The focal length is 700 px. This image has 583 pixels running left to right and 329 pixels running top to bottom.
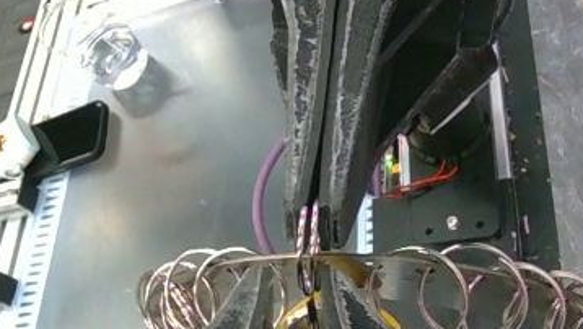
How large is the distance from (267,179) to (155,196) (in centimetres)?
12.6

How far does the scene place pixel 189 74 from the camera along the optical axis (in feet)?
2.545

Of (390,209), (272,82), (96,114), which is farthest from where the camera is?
(96,114)

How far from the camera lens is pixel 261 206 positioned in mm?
644

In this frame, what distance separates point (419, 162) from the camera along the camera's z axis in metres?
0.583

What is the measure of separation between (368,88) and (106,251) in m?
0.601

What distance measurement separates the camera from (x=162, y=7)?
85.4 centimetres

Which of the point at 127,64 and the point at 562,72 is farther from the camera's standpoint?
the point at 127,64

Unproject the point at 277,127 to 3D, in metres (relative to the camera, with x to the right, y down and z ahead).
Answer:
(-0.013, -0.034, 0.681)

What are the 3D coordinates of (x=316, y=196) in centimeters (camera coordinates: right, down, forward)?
(0.5, 0.7, 14.1)

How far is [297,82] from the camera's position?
0.460 ft

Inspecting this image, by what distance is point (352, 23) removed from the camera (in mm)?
139

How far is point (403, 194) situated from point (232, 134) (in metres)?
0.205

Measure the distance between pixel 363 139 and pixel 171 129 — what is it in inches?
24.33

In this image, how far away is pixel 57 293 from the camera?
700 mm

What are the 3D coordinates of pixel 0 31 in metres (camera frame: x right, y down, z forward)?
(-1.034, -0.470, 2.540)

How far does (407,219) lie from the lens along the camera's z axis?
22.28 inches

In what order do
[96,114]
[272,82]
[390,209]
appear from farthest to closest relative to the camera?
[96,114] > [272,82] > [390,209]

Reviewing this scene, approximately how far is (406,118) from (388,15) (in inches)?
1.48

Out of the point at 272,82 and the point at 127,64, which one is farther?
the point at 127,64

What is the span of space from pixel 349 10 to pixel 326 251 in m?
0.048

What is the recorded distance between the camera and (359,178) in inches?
5.66
